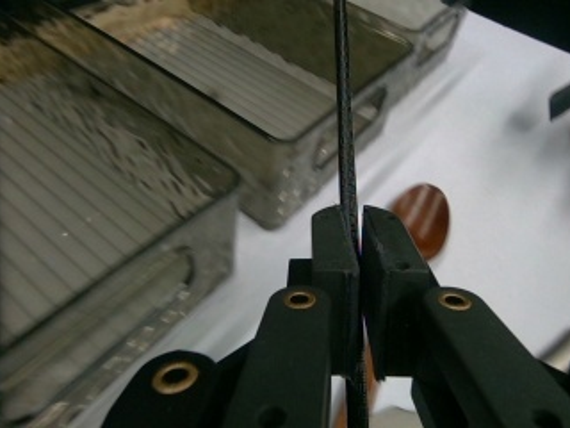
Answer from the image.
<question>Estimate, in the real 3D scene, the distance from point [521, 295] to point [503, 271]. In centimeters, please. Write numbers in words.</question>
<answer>Two centimetres.</answer>
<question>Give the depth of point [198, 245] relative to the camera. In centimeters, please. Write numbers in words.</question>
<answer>Eighteen centimetres.</answer>
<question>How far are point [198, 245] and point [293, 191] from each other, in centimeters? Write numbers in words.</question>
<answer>Eight centimetres.</answer>
